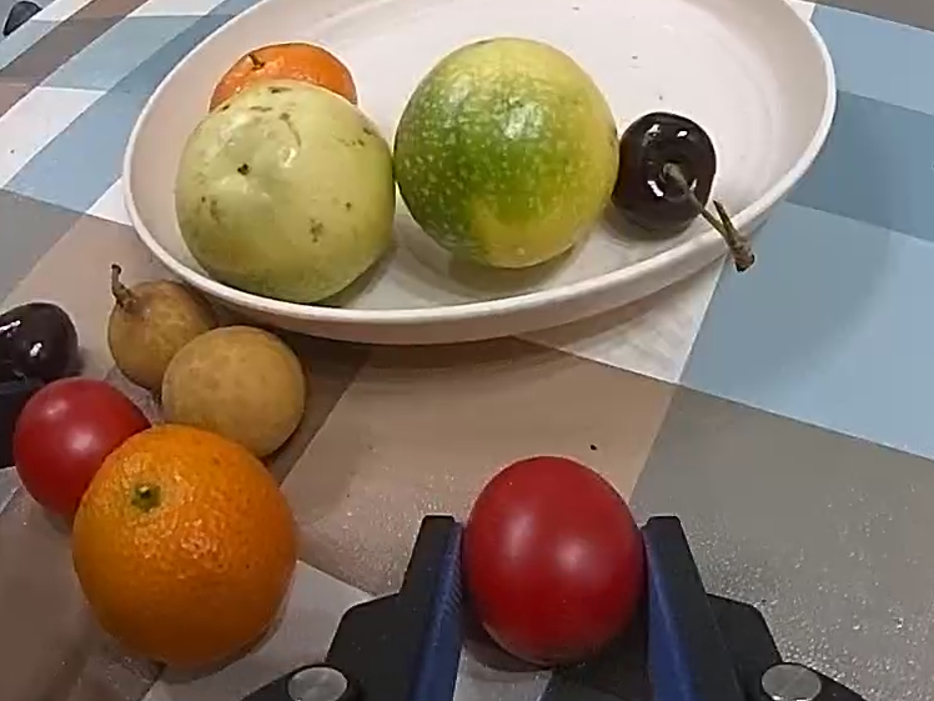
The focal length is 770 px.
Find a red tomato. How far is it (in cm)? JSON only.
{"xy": [553, 556], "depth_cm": 11.1}
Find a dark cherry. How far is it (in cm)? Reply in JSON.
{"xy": [666, 174], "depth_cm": 18.7}
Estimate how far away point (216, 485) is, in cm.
12.9
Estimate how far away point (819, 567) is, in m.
0.146
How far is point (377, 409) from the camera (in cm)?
17.9
